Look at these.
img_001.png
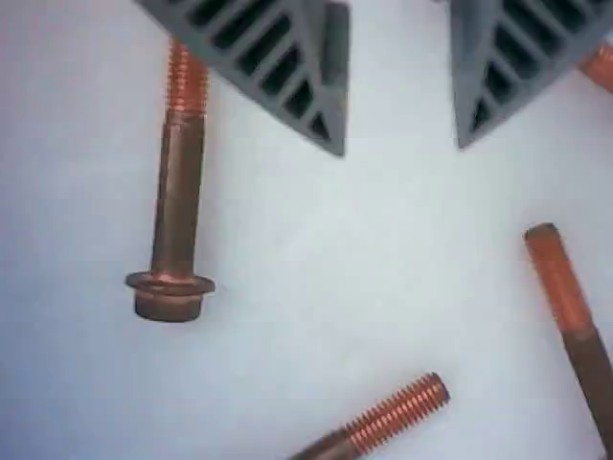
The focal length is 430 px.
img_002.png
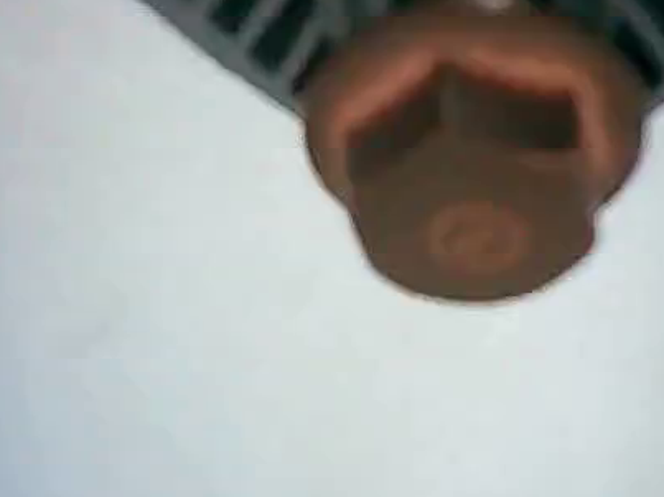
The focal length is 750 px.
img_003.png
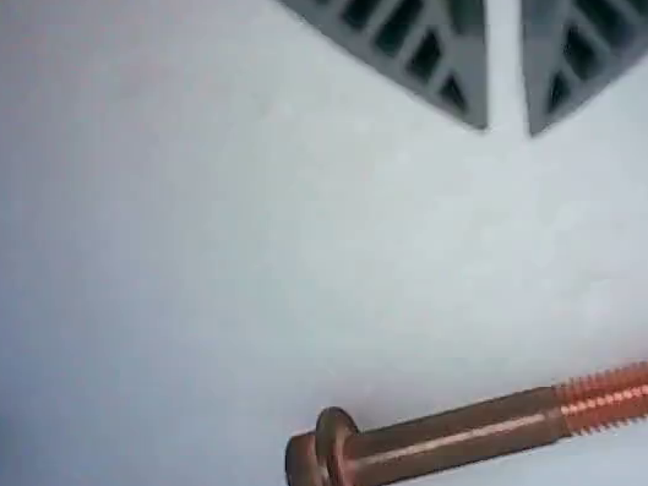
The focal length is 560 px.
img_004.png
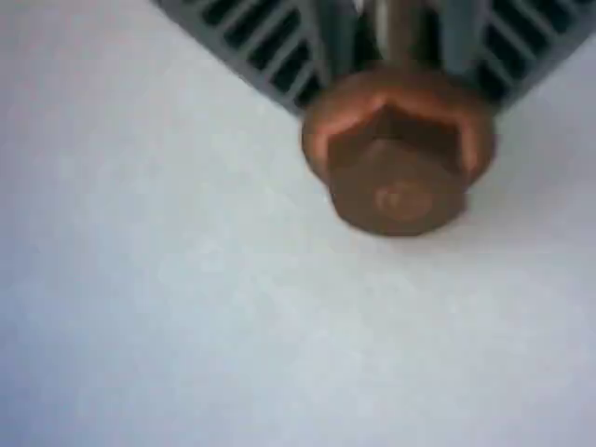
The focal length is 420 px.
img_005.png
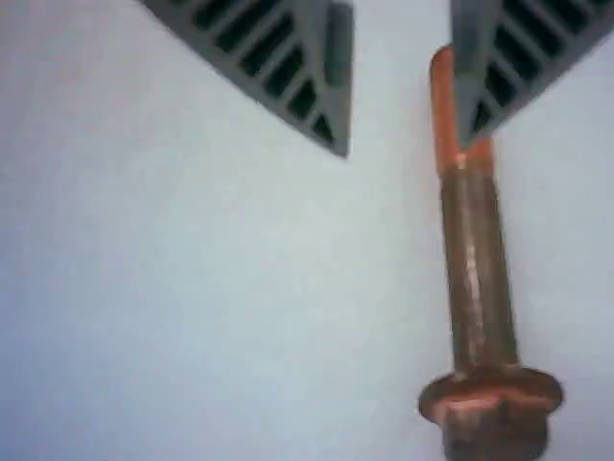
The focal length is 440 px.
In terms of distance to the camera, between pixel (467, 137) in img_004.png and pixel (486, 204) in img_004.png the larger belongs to pixel (486, 204) in img_004.png.
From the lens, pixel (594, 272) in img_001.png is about 22.5 cm away.
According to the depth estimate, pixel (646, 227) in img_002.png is 17.3 cm from the camera.
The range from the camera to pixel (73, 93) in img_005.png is 13.9 cm.
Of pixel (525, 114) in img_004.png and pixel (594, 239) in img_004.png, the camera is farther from pixel (594, 239) in img_004.png.
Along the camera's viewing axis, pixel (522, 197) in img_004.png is 11.4 cm out.
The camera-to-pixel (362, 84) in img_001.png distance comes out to 23.8 cm.
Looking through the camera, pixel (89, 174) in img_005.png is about 15.2 cm away.
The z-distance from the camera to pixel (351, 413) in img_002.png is 19.1 cm.
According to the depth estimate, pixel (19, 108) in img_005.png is 14.1 cm from the camera.
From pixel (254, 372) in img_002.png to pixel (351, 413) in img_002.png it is 2.8 cm.
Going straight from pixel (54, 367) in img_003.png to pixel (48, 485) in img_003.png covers 3.0 cm.
